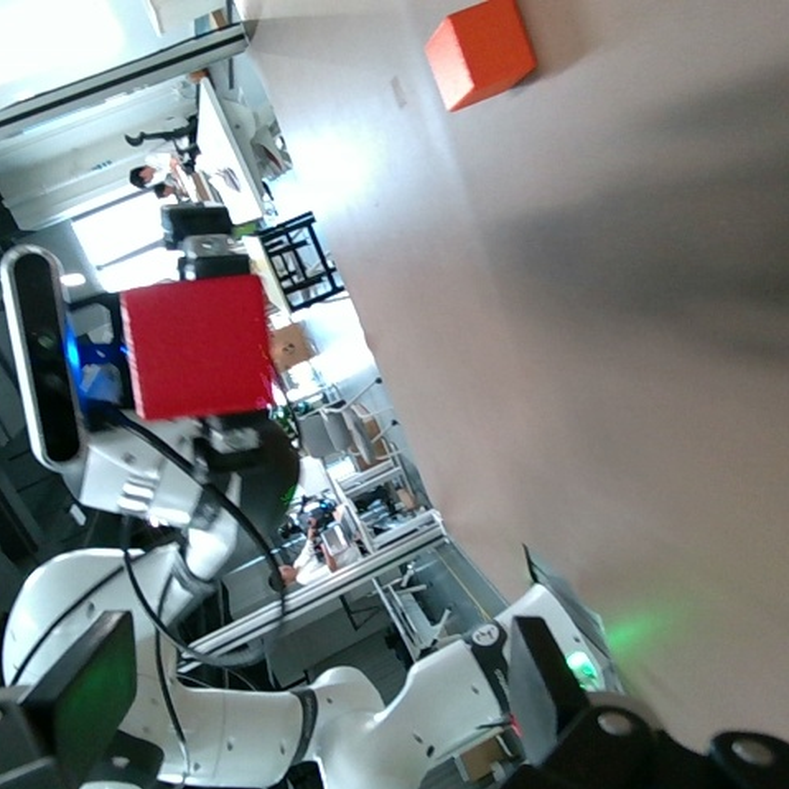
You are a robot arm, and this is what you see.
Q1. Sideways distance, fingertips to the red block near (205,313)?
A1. Left: 66 millimetres.

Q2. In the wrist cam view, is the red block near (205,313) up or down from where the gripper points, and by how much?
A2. Up: 83 millimetres.

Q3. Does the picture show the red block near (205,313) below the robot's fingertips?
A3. No.

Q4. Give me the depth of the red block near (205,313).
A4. Approx. 301 millimetres.

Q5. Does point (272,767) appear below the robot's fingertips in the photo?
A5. Yes.

